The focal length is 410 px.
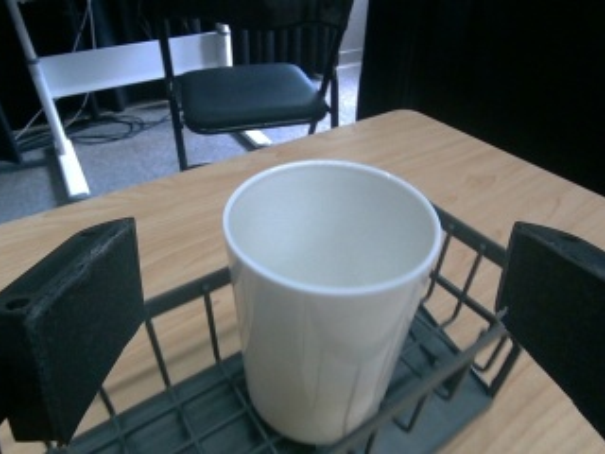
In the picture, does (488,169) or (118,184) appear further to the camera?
(118,184)

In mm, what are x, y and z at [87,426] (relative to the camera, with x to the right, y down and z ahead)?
(-119, 111, 220)

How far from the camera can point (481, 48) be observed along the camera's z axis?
1.306m

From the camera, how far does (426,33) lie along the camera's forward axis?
130.2 centimetres

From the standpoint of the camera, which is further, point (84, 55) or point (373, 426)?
point (84, 55)

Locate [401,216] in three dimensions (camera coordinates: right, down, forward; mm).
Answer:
(37, -4, 157)

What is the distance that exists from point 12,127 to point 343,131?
69.80 inches

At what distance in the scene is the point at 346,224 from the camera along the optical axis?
0.176m

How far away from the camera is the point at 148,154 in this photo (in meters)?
1.691

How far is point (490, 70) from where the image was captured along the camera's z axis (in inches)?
50.93

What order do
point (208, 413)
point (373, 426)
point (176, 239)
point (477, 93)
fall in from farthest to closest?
point (477, 93) → point (176, 239) → point (208, 413) → point (373, 426)

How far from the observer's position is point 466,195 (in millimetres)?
419

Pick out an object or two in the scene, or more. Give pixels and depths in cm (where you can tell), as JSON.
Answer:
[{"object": "wire basket", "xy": [193, 419]}, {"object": "white cup", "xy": [329, 292], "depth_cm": 11.1}]

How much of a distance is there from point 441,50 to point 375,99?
0.252m

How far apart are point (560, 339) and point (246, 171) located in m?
0.391

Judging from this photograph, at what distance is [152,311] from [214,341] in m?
0.042

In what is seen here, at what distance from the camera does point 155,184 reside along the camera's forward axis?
0.420 metres

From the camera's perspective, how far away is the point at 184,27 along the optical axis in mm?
1777
